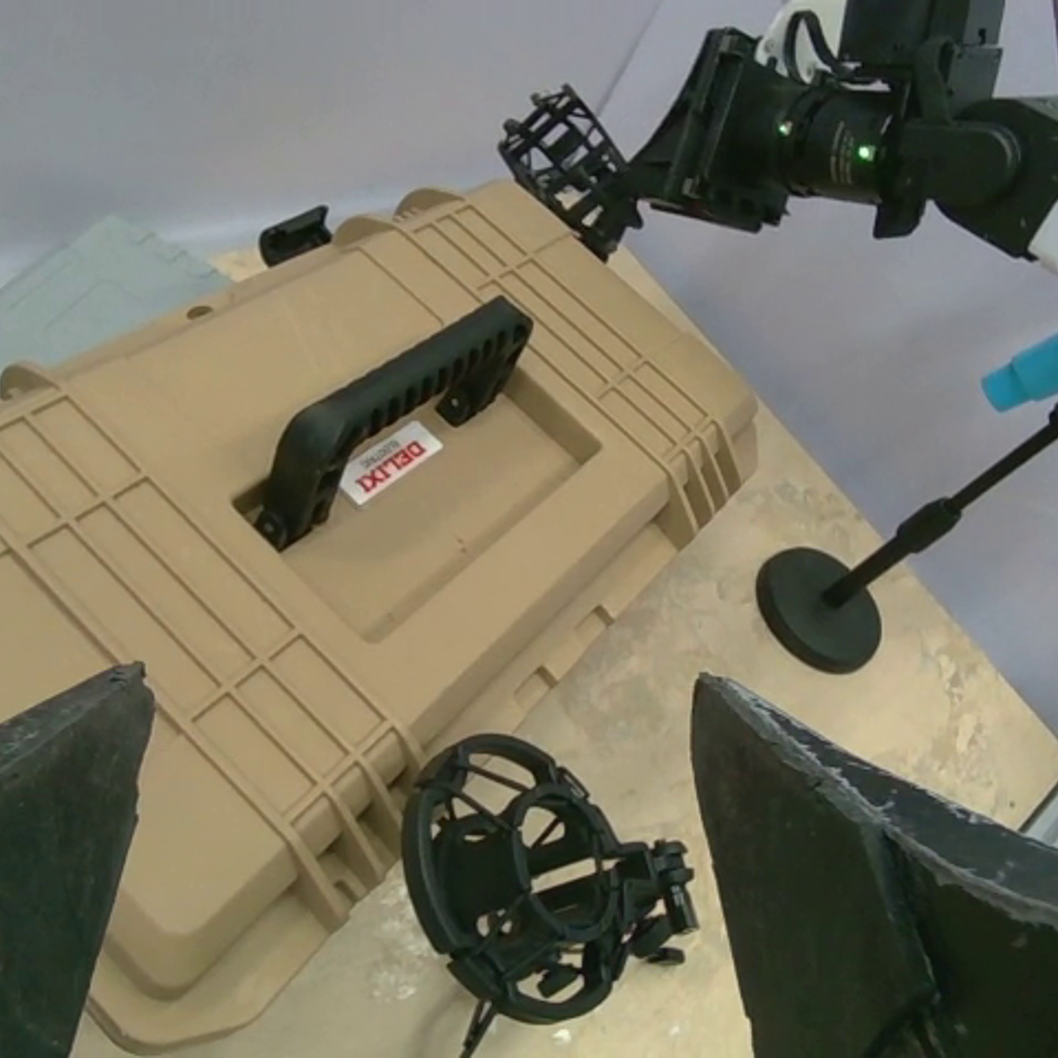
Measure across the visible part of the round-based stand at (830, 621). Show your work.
Physical size ≈ 10.8 cm
Edge pixels: (769, 559), (867, 658)
Apparent size = √((867 − 769)² + (658 − 559)²) = 139 px
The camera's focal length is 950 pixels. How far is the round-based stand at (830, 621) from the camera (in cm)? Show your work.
Depth = focal length × physical size / apparent size = 950 × 10.8 / 139 = 73.8 cm
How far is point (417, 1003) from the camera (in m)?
0.503
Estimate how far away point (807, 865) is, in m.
0.098
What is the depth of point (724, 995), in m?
0.565
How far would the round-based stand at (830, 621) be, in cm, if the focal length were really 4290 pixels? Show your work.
Depth = focal length × physical size / apparent size = 4290 × 10.8 / 139 = 333.3 cm
